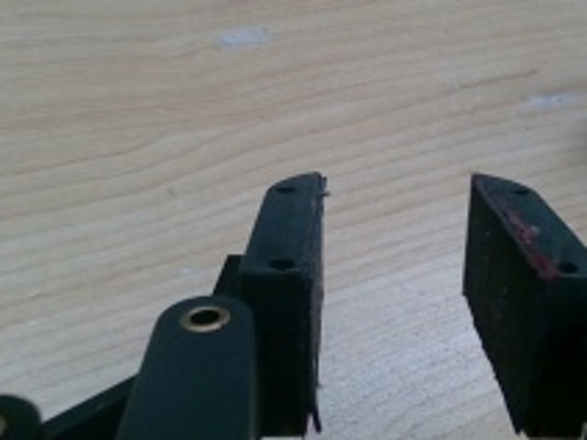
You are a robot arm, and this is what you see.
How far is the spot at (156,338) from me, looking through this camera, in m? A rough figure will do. ~0.07 metres.
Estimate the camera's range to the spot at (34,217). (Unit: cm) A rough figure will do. ~17 centimetres.
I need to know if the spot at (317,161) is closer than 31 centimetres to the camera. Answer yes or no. Yes.
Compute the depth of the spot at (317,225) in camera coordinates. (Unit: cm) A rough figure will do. ~9 centimetres.
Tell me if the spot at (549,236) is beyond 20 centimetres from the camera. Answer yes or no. No.
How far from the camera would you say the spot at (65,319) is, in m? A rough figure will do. ~0.15 metres.
